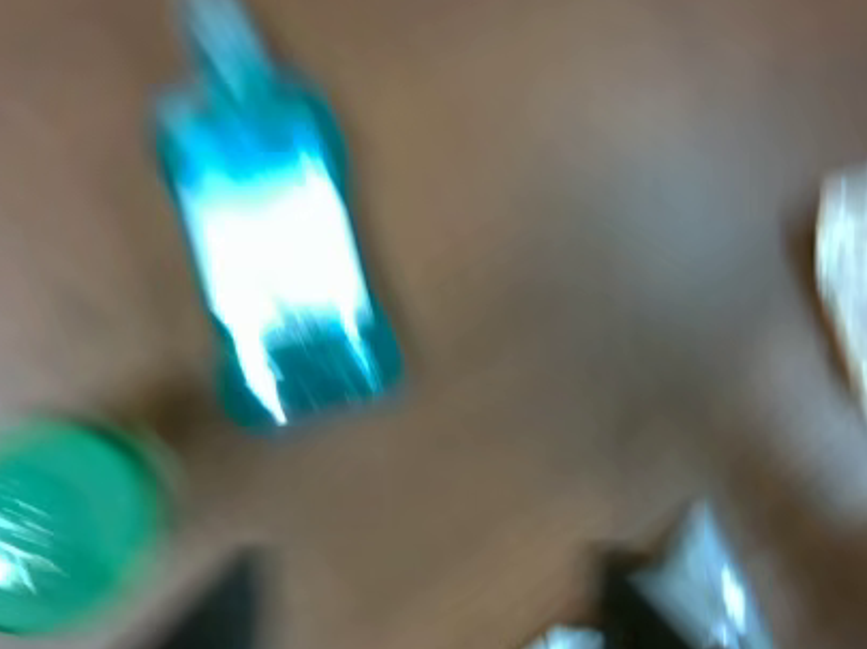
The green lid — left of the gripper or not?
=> yep
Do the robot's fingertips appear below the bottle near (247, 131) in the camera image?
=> Yep.
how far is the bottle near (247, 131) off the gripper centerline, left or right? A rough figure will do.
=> 8 centimetres to the left or so.
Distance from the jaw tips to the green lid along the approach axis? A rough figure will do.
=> Roughly 10 centimetres ahead of the tips.
